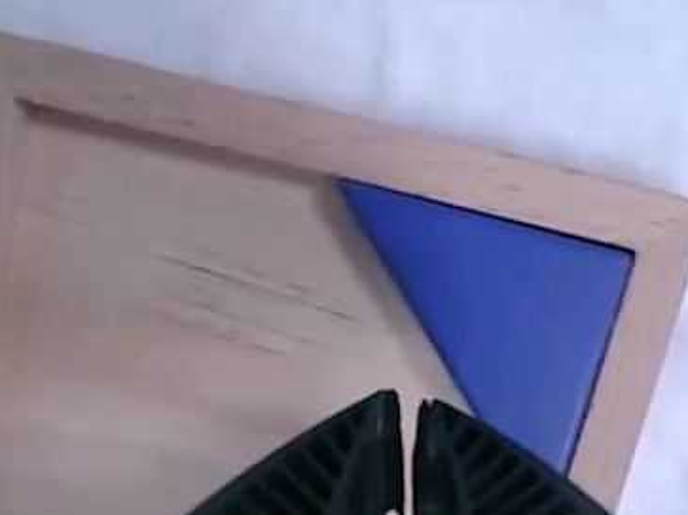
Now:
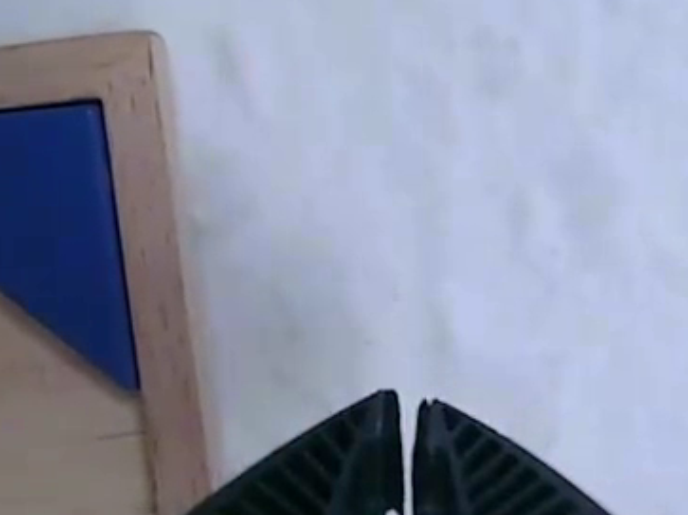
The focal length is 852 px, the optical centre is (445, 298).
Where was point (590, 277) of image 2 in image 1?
out of view
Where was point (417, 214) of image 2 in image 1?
out of view
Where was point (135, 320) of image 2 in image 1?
[571, 460]
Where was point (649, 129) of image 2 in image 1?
out of view
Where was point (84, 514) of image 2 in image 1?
out of view
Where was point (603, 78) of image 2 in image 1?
out of view
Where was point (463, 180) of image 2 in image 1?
out of view
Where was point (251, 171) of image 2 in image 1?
out of view
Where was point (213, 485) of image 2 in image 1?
out of view
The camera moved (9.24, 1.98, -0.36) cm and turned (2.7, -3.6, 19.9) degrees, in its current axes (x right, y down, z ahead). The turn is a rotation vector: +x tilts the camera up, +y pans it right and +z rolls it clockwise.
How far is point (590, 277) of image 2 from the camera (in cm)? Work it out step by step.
Same point in image 1: out of view, so can't triangulate
Depth ≈ 15.0 cm
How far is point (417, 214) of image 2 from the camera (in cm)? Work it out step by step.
Same point in image 1: out of view, so can't triangulate
Depth ≈ 14.9 cm
